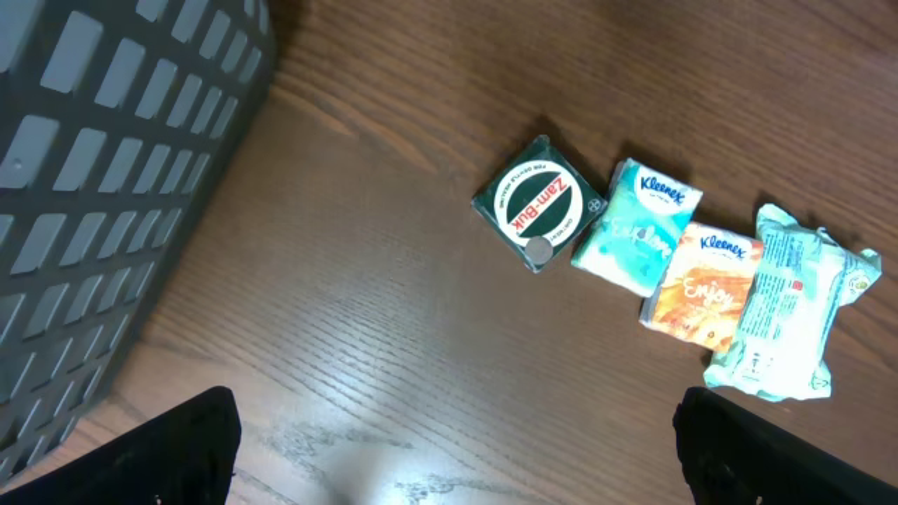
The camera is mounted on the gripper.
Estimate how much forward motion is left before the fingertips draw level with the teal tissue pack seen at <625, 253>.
The teal tissue pack seen at <625, 253>: 18 centimetres.

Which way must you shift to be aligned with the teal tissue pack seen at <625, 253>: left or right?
That's right.

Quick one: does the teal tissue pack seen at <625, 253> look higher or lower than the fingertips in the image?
In the image, the teal tissue pack seen at <625, 253> appears higher than the fingertips.

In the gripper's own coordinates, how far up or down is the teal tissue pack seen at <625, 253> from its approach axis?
It's 5 centimetres down.

